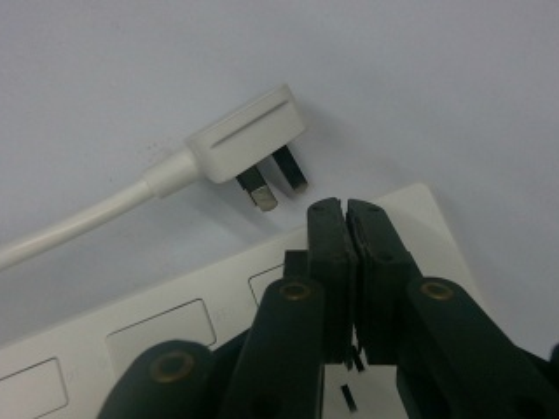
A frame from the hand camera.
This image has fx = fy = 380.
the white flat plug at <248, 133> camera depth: 114 mm
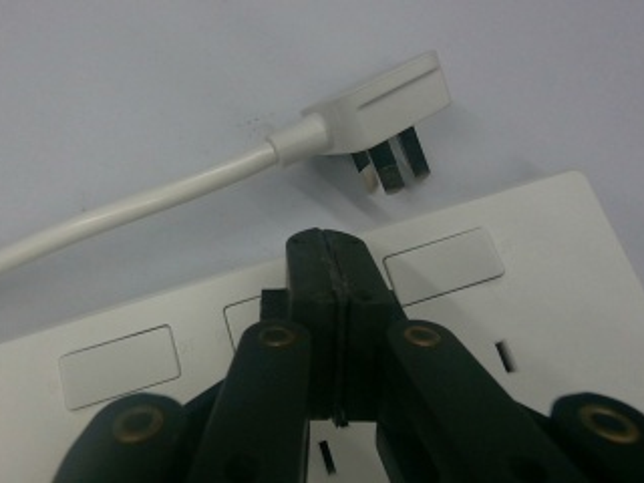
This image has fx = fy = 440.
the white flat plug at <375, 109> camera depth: 118 mm
